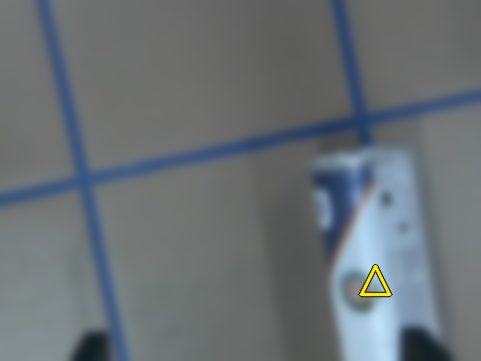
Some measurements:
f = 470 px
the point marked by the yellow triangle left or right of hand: Right.
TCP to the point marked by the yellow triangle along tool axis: 169 mm.
